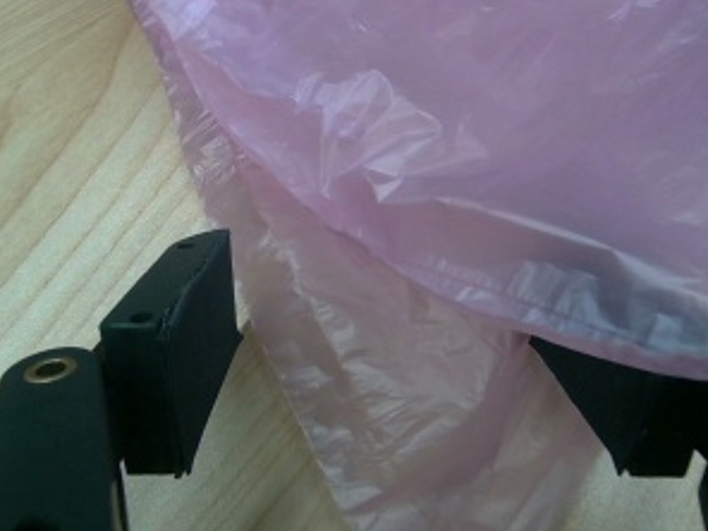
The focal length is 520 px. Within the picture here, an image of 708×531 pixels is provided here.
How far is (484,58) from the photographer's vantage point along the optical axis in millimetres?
128

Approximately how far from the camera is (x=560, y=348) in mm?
86

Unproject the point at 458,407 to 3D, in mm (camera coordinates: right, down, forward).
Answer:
(17, 23, 86)

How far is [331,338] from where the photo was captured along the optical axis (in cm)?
9.1

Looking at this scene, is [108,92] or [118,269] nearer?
[118,269]

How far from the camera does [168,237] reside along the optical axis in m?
0.12

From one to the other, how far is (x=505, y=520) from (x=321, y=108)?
8.7cm

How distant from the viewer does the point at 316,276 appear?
0.10 meters

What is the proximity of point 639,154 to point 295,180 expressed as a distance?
0.07 metres

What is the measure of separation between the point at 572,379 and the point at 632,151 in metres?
0.06

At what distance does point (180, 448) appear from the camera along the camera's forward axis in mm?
70

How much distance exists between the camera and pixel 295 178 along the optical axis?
103 millimetres

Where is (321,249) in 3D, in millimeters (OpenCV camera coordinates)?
(-6, -3, 98)

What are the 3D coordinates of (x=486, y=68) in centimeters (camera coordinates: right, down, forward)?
(3.2, -4.8, 12.7)

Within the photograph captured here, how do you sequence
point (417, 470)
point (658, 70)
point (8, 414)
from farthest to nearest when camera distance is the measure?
1. point (658, 70)
2. point (417, 470)
3. point (8, 414)

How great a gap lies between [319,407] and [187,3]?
117 mm

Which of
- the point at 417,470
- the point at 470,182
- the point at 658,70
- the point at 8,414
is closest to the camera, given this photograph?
the point at 8,414

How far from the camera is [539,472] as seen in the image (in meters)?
0.09

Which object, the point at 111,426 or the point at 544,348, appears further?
the point at 544,348

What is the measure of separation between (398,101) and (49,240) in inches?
3.40

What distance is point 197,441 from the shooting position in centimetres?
7.5

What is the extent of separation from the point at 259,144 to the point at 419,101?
3.9 cm
